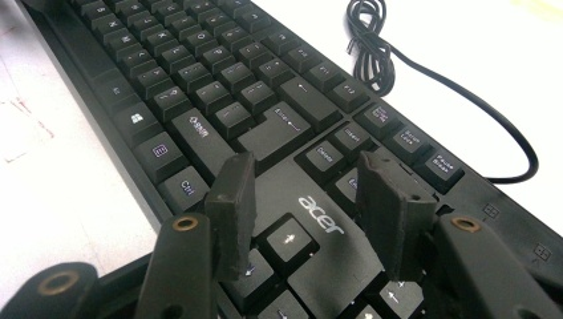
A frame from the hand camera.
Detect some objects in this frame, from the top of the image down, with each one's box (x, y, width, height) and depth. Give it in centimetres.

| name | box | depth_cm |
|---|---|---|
| black computer keyboard | [29, 0, 534, 318] | 15.1 |
| black coiled cable | [347, 0, 192, 183] | 19.4 |

